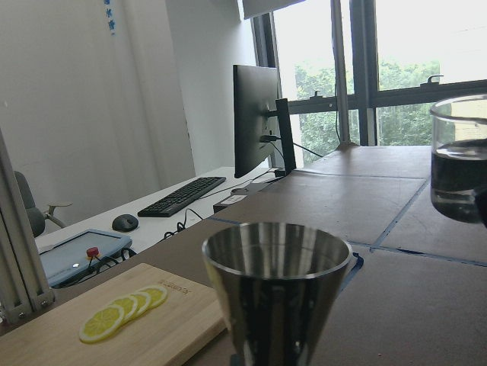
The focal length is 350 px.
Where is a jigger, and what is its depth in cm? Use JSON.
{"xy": [278, 286], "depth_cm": 9.8}
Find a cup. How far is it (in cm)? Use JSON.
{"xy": [459, 164], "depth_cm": 16.6}
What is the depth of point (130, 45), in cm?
240.1
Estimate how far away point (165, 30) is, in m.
2.241
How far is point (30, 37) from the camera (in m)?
2.235
